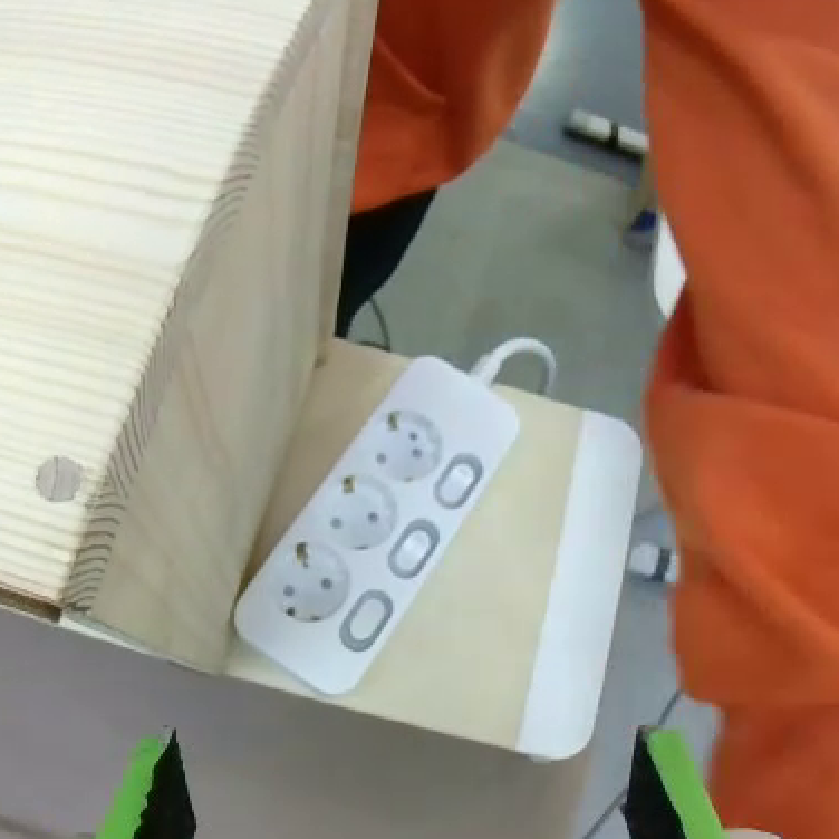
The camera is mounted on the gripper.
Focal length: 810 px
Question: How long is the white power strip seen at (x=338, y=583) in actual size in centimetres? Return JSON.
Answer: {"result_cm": 17.7}

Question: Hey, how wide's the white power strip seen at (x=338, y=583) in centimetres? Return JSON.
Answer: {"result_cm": 7.2}

